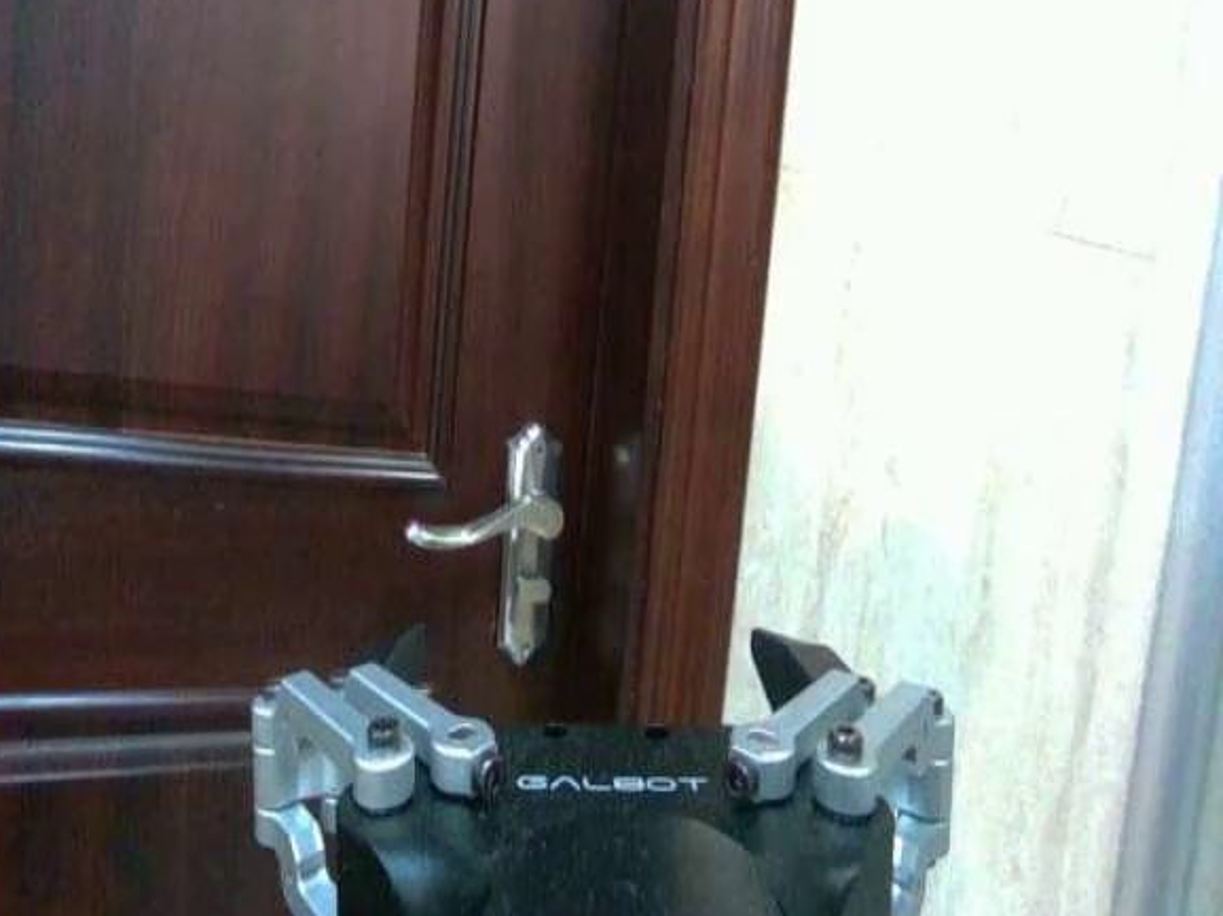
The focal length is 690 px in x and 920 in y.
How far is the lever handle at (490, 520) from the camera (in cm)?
51.5
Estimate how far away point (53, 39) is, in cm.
43.4
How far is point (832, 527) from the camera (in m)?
0.53
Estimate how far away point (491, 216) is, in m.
0.53
